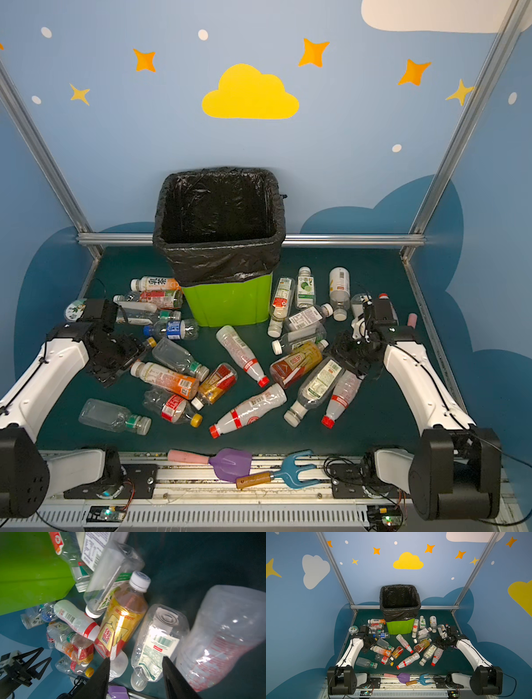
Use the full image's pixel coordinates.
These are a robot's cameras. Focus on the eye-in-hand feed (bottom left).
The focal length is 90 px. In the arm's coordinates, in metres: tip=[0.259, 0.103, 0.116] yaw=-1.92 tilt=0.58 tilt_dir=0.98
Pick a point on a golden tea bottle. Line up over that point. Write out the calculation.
Golden tea bottle: pixel (122, 621)
Going straight down, the gripper lands at: (150, 637)
Offset right in the image ≈ -0.049 m
Offset up in the image ≈ 0.011 m
Image right, in the arm's axes = (cos(yaw), sin(yaw)) = (cos(-1.92), sin(-1.92)) = (-0.342, -0.940)
Image up, in the arm's axes = (-sin(yaw), cos(yaw)) = (0.940, -0.342)
Move = offset right · image right + offset up · image up = -0.049 · (-0.342, -0.940) + 0.011 · (0.940, -0.342) = (0.027, 0.042) m
Goal = tip + move = (0.259, 0.103) + (0.027, 0.042) = (0.286, 0.145) m
Length of the move = √(0.027² + 0.042²) = 0.050 m
Lined up already (within 0.02 m)? 0.050 ≥ 0.02, so no
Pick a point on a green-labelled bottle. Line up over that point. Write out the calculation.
Green-labelled bottle: pixel (152, 644)
Going straight down, the gripper lands at: (150, 637)
Offset right in the image ≈ 0.003 m
Offset up in the image ≈ -0.012 m
Image right, in the arm's axes = (cos(yaw), sin(yaw)) = (cos(-1.92), sin(-1.92)) = (-0.342, -0.940)
Image up, in the arm's axes = (-sin(yaw), cos(yaw)) = (0.940, -0.342)
Move = offset right · image right + offset up · image up = 0.003 · (-0.342, -0.940) + (-0.012) · (0.940, -0.342) = (-0.012, 0.001) m
Goal = tip + move = (0.259, 0.103) + (-0.012, 0.001) = (0.247, 0.104) m
Length of the move = √((-0.012)² + 0.001²) = 0.012 m
Lined up already (within 0.02 m)? 0.012 < 0.02, so yes
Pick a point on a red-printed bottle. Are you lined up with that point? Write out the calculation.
Red-printed bottle: pixel (223, 636)
Going straight down, the gripper lands at: (150, 637)
Offset right in the image ≈ 0.071 m
Offset up in the image ≈ 0.027 m
Image right, in the arm's axes = (cos(yaw), sin(yaw)) = (cos(-1.92), sin(-1.92)) = (-0.342, -0.940)
Image up, in the arm's axes = (-sin(yaw), cos(yaw)) = (0.940, -0.342)
Move = offset right · image right + offset up · image up = 0.071 · (-0.342, -0.940) + 0.027 · (0.940, -0.342) = (0.001, -0.076) m
Goal = tip + move = (0.259, 0.103) + (0.001, -0.076) = (0.260, 0.027) m
Length of the move = √(0.001² + (-0.076)²) = 0.076 m
Lined up (within 0.02 m)? 0.076 ≥ 0.02, so no
